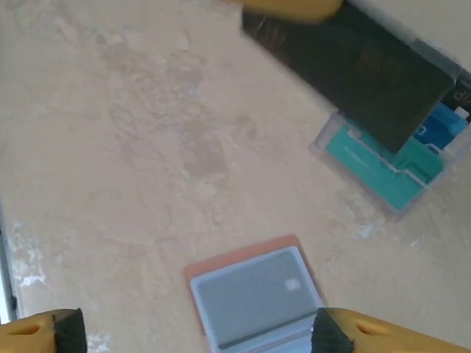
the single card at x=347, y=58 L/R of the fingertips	Right
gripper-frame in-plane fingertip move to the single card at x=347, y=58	Right 51 mm, up 43 mm
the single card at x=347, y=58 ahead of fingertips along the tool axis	81 mm
